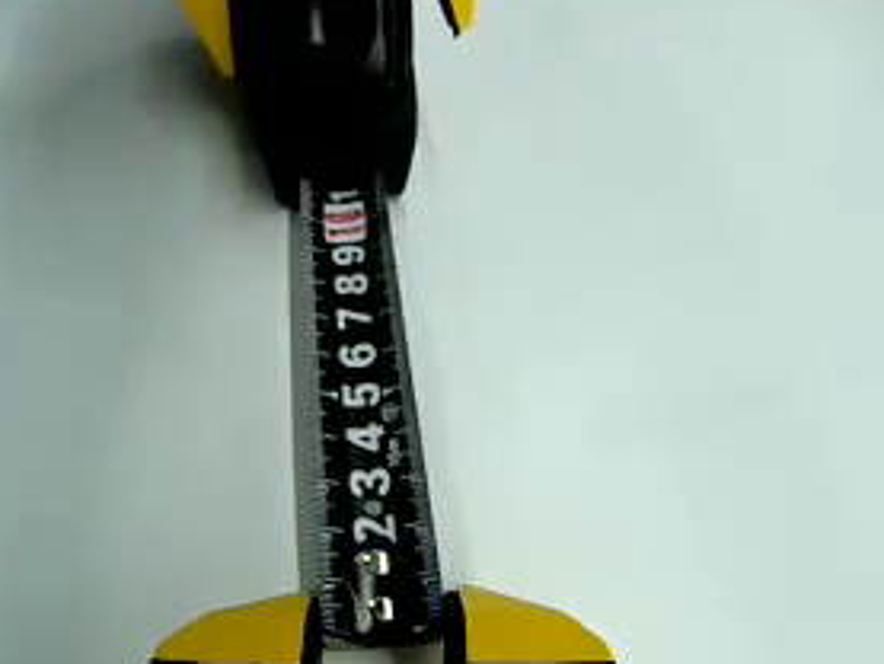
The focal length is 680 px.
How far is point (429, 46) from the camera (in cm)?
23.9
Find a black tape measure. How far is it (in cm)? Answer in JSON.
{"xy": [371, 509], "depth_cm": 12.6}
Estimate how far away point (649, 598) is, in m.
0.122
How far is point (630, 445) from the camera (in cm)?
14.4
